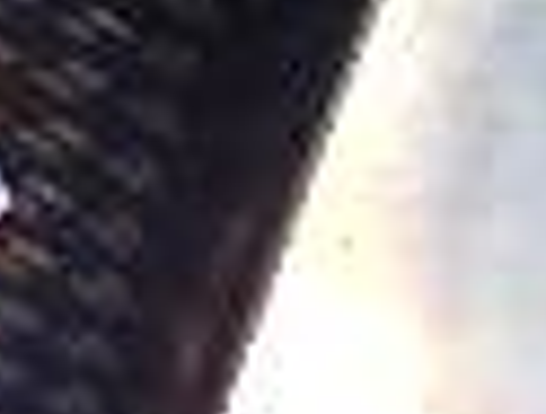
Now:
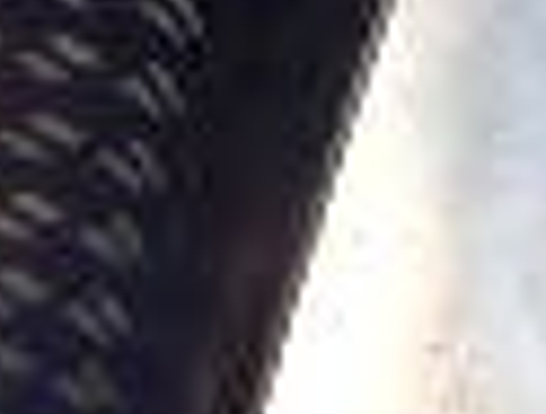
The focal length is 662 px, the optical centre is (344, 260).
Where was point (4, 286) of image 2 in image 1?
[18, 251]
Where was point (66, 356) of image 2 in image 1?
[68, 318]
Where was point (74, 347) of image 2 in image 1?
[76, 314]
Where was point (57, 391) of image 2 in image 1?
[58, 345]
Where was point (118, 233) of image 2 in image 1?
[121, 227]
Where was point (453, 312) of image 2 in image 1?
[436, 322]
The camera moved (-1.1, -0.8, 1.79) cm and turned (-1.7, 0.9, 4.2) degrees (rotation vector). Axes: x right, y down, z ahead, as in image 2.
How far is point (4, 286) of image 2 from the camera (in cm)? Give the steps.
Same point in image 1: (18, 251)
Lens distortion: too large to triangulate
Depth ≈ 26.0 cm
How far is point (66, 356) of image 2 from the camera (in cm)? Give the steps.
Same point in image 1: (68, 318)
Lens distortion: too large to triangulate
Depth ≈ 27.3 cm
